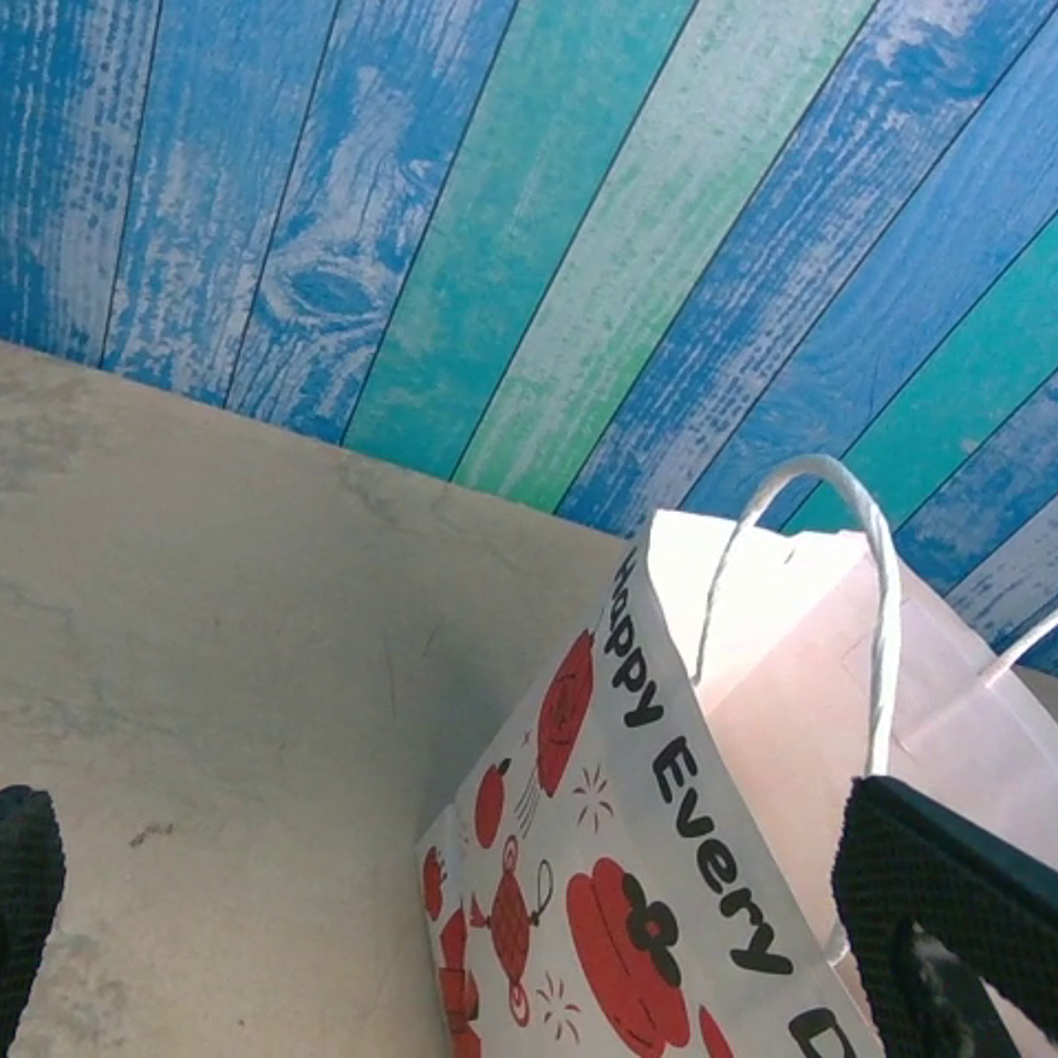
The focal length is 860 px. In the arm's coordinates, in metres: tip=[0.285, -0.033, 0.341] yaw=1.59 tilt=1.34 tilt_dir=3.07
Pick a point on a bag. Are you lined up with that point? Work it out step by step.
Bag: at (627, 904)
Going straight down, the gripper lands: below the image
Gap right in the image ≈ 0.109 m
Gap up in the image ≈ 0.070 m
Image right, in the arm's axes = (cos(yaw), sin(yaw)) = (cos(1.59), sin(1.59)) = (-0.019, 1.000)
Image up, in the arm's axes = (-sin(yaw), cos(yaw)) = (-1.000, -0.019)
Move = gap right · image right + gap up · image up = 0.109 · (-0.019, 1.000) + 0.070 · (-1.000, -0.019) = (-0.072, 0.108) m
Target = tip + move = (0.285, -0.033) + (-0.072, 0.108) = (0.213, 0.075) m
Length of the move = √((-0.072)² + 0.108²) = 0.130 m
Lined up (within 0.02 m)? 0.130 ≥ 0.02, so no
